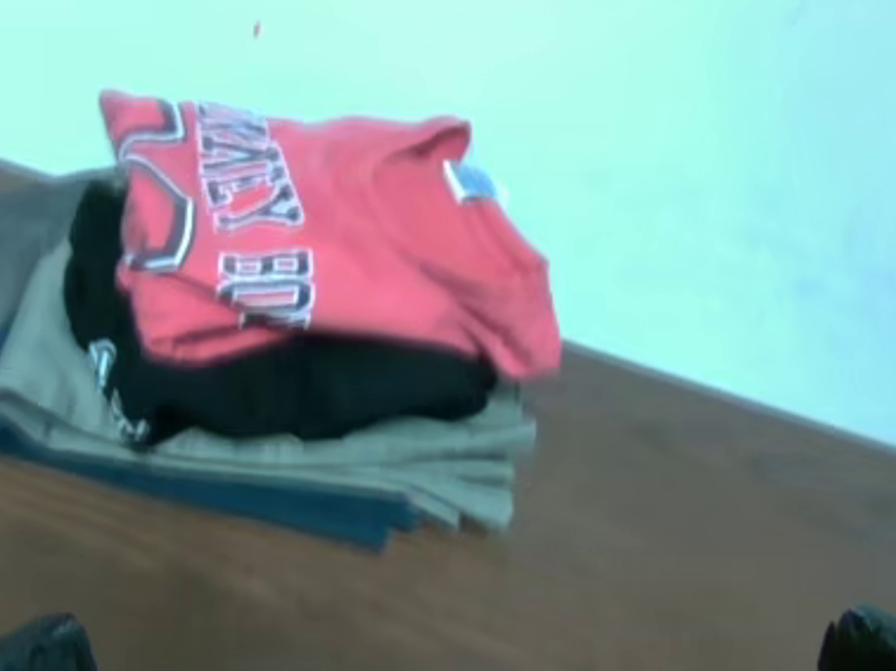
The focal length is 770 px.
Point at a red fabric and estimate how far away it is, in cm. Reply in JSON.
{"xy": [299, 231], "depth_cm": 39.0}
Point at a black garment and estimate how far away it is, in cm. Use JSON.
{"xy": [321, 385], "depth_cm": 38.4}
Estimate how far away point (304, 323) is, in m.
0.374
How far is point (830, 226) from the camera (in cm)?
58.4
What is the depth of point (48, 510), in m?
0.367
